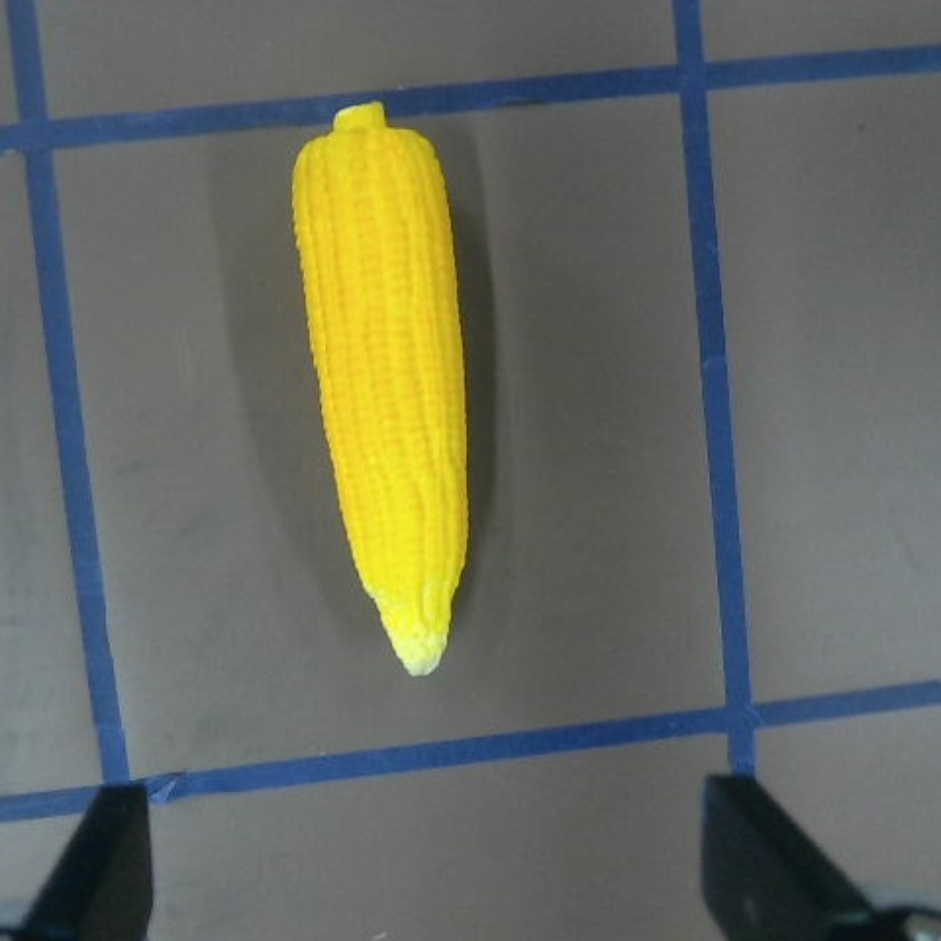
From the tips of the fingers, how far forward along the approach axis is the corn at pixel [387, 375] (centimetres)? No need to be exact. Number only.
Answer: 14
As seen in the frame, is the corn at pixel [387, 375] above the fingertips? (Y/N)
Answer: Y
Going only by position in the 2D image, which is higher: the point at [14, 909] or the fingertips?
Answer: the fingertips
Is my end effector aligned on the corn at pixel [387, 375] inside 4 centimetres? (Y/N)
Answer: N
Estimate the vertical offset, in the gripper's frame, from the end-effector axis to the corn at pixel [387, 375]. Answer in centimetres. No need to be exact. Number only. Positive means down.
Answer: -8
